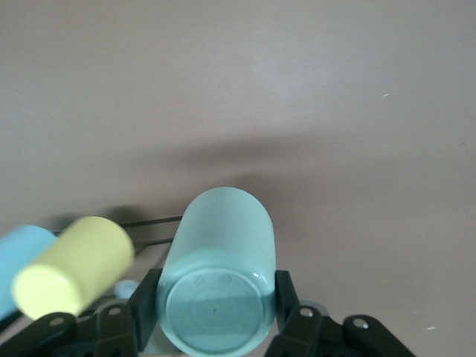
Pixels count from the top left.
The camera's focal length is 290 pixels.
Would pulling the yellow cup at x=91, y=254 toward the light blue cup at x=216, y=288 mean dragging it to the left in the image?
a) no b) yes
a)
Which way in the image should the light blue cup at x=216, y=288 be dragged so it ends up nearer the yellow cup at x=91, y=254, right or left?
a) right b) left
b)
